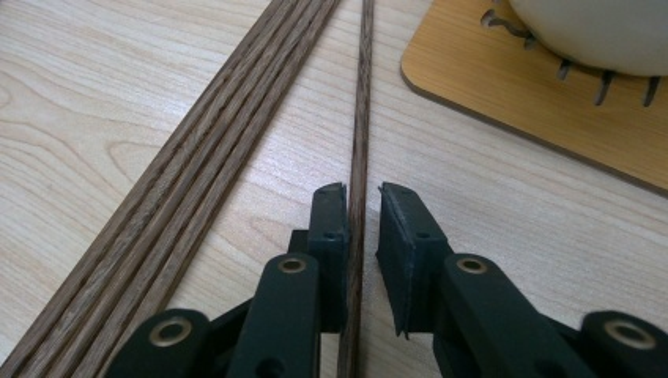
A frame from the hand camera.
What's the distance between the wooden coaster located at (x=504, y=101) and the white bowl located at (x=599, y=30)?
A) 25 millimeters B) 50 millimeters C) 35 millimeters D) 18 millimeters
Answer: C)
Depth-wise, the surface at (x=235, y=98) or the white bowl located at (x=599, y=30): which comes first?
A) the white bowl located at (x=599, y=30) B) the surface at (x=235, y=98)
Answer: A)
how far between the surface at (x=423, y=76) and the surface at (x=556, y=77)
A) 50 millimeters B) 88 millimeters
Answer: A)
Distance of the surface at (x=32, y=289) relative to the surface at (x=235, y=98)?
A) 55 millimeters B) 31 millimeters C) 98 millimeters
Answer: C)
What's the depth of the wooden coaster located at (x=504, y=101) in this frame?
A) 64 millimeters B) 128 millimeters C) 90 millimeters
Answer: B)
Length of the straight line joining the surface at (x=200, y=224) and the surface at (x=18, y=153)?
A) 86 millimeters B) 54 millimeters
Answer: A)
How much distance separates the camera from the surface at (x=200, y=224)?
A) 122 millimeters B) 72 millimeters
Answer: A)
In this picture, how far from the camera is the surface at (x=556, y=77)?
A) 129 millimeters B) 208 millimeters C) 80 millimeters
Answer: A)
